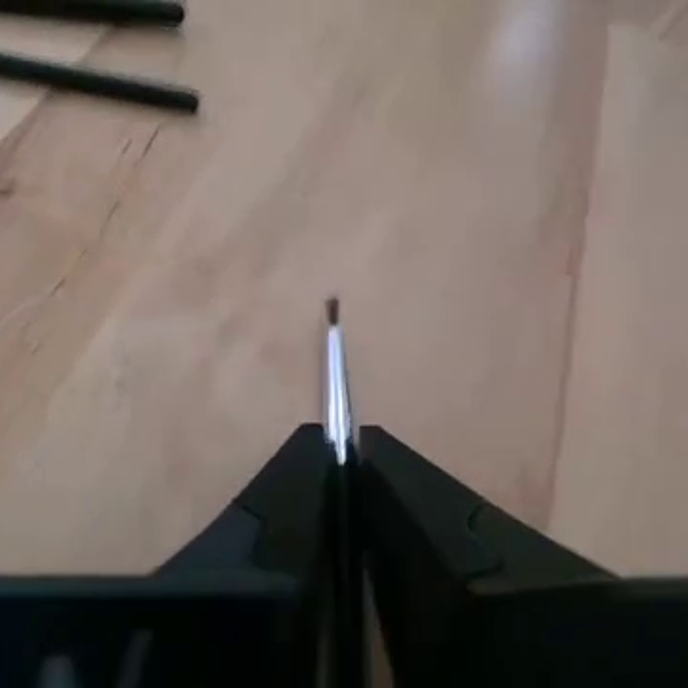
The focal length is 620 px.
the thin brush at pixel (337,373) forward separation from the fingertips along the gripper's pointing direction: 1.3 centimeters
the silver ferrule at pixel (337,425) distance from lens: 11.1 centimeters
